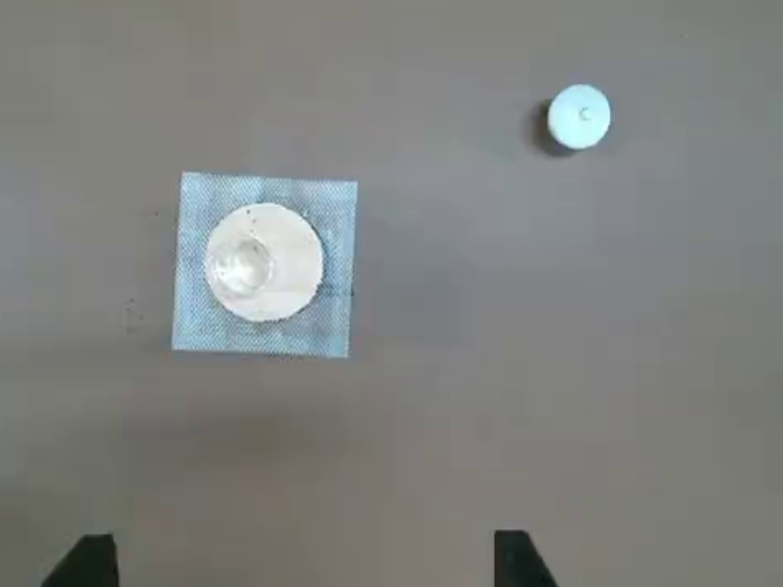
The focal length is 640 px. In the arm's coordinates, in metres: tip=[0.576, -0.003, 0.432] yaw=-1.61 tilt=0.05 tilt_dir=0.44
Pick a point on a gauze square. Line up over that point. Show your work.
Gauze square: pixel (325, 327)
Going straight down, the gripper lands at: (346, 358)
Offset right in the image ≈ -0.015 m
Offset up in the image ≈ 0.022 m
Image right, in the arm's axes = (cos(yaw), sin(yaw)) = (cos(-1.61), sin(-1.61)) = (-0.039, -0.999)
Image up, in the arm's axes = (-sin(yaw), cos(yaw)) = (0.999, -0.039)
Move = offset right × image right + offset up × image up = -0.015 × (-0.039, -0.999) + 0.022 × (0.999, -0.039) = (0.023, 0.014) m
New position = tip + move = (0.576, -0.003) + (0.023, 0.014) = (0.599, 0.011) m
Length of the move = √(0.023² + 0.014²) = 0.027 m
Lined up to begin with (within 0.02 m)? 0.027 ≥ 0.02, so no
